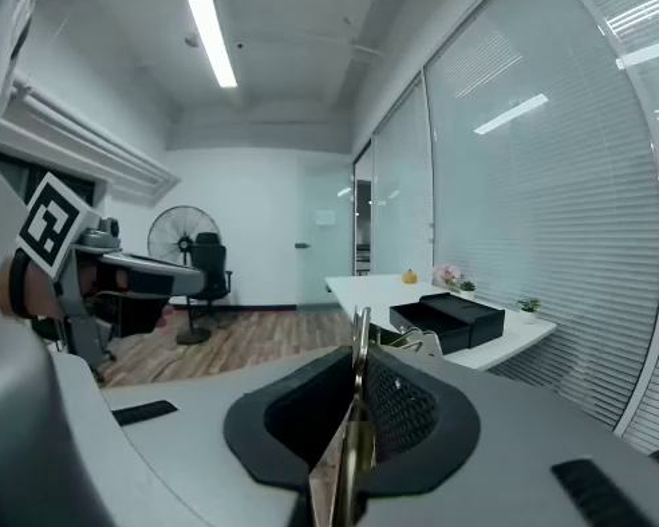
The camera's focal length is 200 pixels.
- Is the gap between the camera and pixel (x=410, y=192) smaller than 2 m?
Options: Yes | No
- Yes
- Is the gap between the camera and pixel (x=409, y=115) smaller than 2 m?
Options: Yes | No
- Yes
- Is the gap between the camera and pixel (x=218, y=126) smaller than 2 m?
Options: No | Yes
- No
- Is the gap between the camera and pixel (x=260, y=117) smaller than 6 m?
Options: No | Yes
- Yes
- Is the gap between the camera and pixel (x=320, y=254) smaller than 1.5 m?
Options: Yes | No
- No
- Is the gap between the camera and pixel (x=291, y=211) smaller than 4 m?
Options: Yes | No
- Yes
